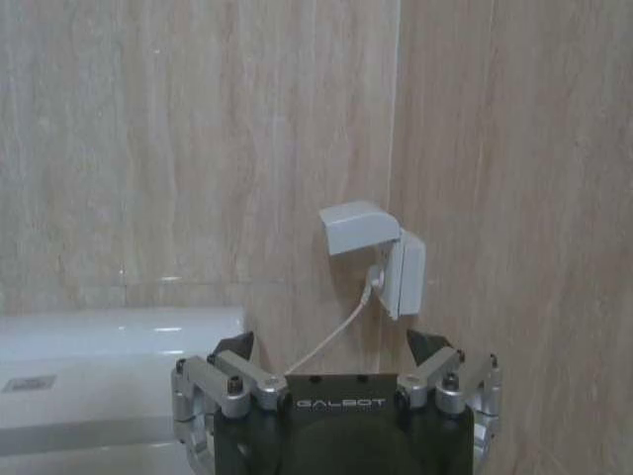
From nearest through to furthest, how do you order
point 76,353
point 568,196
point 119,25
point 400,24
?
point 568,196, point 76,353, point 119,25, point 400,24

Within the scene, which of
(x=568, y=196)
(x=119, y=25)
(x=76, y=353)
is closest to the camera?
(x=568, y=196)

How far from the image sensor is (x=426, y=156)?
48.6 cm

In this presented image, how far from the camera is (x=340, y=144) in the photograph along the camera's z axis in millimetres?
560

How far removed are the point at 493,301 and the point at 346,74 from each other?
35.9 centimetres

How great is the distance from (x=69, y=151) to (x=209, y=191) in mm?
217

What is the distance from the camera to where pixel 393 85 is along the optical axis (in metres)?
0.560

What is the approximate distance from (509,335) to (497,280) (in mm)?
44

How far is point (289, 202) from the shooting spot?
58.5 cm

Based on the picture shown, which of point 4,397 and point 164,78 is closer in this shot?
point 4,397

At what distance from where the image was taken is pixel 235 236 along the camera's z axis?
1.897 ft

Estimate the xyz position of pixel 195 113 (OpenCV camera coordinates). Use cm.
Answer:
(-20.7, -16.1, 52.9)

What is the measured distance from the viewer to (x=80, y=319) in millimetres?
452

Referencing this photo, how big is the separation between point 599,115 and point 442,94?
22.5cm

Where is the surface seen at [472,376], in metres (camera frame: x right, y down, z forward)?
(0.068, 0.045, 0.143)

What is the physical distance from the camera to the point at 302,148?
0.553 meters

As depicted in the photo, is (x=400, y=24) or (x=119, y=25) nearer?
(x=119, y=25)

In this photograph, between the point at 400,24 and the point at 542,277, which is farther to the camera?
the point at 400,24

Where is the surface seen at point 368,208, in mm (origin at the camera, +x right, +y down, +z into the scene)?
(76, -41, 503)

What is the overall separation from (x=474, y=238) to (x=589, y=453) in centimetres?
18.5

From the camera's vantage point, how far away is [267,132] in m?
0.546

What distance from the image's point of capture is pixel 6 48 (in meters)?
0.474

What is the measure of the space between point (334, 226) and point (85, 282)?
0.432 meters
